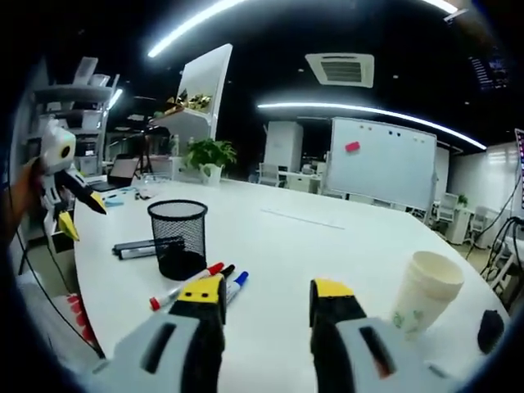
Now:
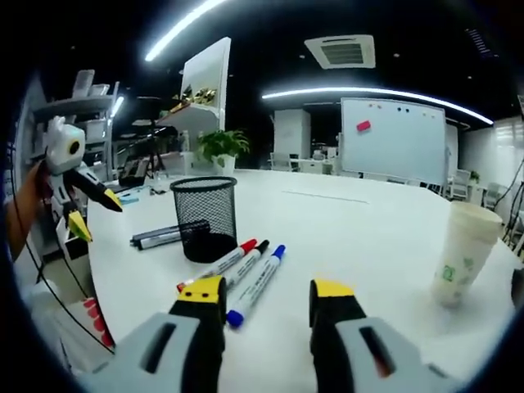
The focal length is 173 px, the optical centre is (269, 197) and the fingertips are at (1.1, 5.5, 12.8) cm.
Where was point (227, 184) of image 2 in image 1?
[197, 215]
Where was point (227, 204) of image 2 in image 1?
[198, 228]
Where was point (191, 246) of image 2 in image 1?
[165, 262]
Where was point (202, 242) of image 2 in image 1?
[176, 259]
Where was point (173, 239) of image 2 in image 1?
[150, 253]
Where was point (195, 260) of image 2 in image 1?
[168, 276]
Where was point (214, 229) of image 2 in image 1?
[187, 247]
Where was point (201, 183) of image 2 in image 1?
[174, 210]
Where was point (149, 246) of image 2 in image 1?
[128, 256]
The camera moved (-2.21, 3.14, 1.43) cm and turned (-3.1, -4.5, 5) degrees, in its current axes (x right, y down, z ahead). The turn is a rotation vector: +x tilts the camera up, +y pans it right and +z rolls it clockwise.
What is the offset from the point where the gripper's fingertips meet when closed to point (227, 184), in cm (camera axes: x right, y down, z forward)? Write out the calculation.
Same point in image 1: (197, 215)
Lens distortion: small
Without the rotation = (197, 215) rotated by (3.1, 4.5, -5) degrees = (214, 211)
Parallax in y = 211 - 184 = 27 px
Pixels from centre = 211 - 197 = 14 px
Depth = (focal length * move down - pixels from centre * move ahead) / parallax = (173 * 3.14 - 14 * 1.43) / 27 = (543.22 - 20.02) / 27 = 523.2 / 27 = 19.4 cm
Right of the camera ~ -4.9 cm
Down from the camera ~ -1.4 cm
Offset = (right, down, depth) - fingertips = (-4.9, -1.4, 19.4) - (1.1, 5.5, 12.8) = (-6.0, -6.9, 6.6) cm
Would closing now pinch that exact spot? no
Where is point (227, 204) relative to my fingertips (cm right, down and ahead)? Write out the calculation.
Same point in image 1: (198, 228)
Lens distortion: too large to triangulate
Depth ~ 20.3 cm
Right of the camera ~ -5.1 cm
Down from the camera ~ 0.9 cm
Offset = (right, down, depth) - fingertips = (-5.1, 0.9, 20.3) - (1.1, 5.5, 12.8) = (-6.2, -4.6, 7.5) cm
Would closing now pinch that exact spot? no
